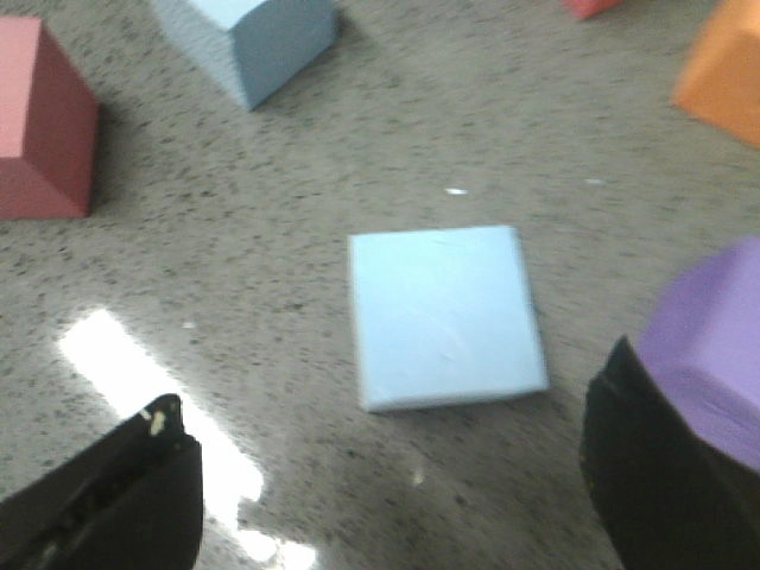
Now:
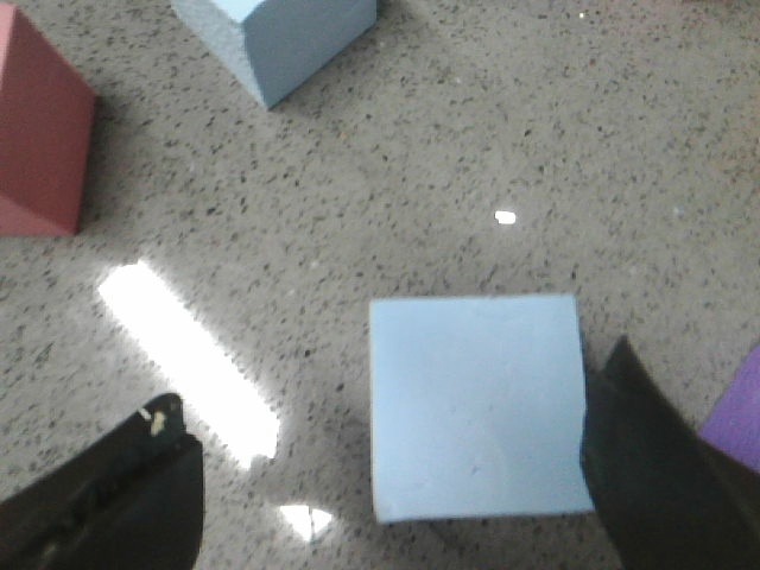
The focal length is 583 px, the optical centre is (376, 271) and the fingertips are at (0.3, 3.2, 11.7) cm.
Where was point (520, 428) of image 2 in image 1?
[477, 326]
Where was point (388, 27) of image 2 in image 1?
[346, 45]
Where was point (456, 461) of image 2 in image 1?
[428, 353]
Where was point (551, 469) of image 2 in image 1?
[505, 355]
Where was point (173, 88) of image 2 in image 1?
[167, 96]
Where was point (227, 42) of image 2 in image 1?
[215, 51]
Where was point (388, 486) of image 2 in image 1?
[378, 375]
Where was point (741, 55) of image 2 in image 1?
[635, 61]
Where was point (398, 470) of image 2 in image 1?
[384, 363]
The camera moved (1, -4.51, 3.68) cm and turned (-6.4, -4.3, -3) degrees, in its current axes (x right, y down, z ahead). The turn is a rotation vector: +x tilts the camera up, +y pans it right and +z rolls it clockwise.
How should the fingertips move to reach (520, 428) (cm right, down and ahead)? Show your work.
Same point in image 1: (477, 326)
Lens distortion: small
Without the rotation = (477, 326) rotated by (6.4, 4.3, 3) degrees = (521, 267)
Shift in y = 267 − 428 = -161 px
Pixels from centre = 267 − 271 = -4 px
Depth = (focal length × move down − pixels from centre × move ahead) ÷ shift = (583 × (-4.51) − (-4) × 3.68) ÷ (-161) = (-2629.33 − (-14.72)) ÷ (-161) = -2614.61 ÷ (-161) = 16.2 cm
Right of the camera = (x − centre x) × depth ÷ focal length = (520 − 376) × 16.2 ÷ 583 = 4.0 cm
Down from the camera = (y − centre y) × depth ÷ focal length = (428 − 271) × 16.2 ÷ 583 = 4.4 cm
Offset = (right, down, depth) − fingertips = (4.0, 4.4, 16.2) − (0.3, 3.2, 11.7) = (3.7, 1.2, 4.5) cm
Between the fingers? no
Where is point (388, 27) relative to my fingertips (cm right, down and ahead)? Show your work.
Same point in image 1: (346, 45)
Lens distortion: small
Without the rotation = (346, 45) rotated by (6.4, 4.3, 3) degrees = (404, -34)
Shift in y = -34 − 27 = -61 px
Pixels from centre = -34 − 271 = -305 px
Depth = (focal length × move down − pixels from centre × move ahead) ÷ shift = (583 × (-4.51) − (-305) × 3.68) ÷ (-61) = (-2629.33 − (-1122.4)) ÷ (-61) = -1506.93 ÷ (-61) = 24.7 cm
Right of the camera = (x − centre x) × depth ÷ focal length = (388 − 376) × 24.7 ÷ 583 = 0.5 cm
Down from the camera = (y − centre y) × depth ÷ focal length = (27 − 271) × 24.7 ÷ 583 = -10.3 cm
Offset = (right, down, depth) − fingertips = (0.5, -10.3, 24.7) − (0.3, 3.2, 11.7) = (0.2, -13.5, 13.0) cm
Between the fingers? no
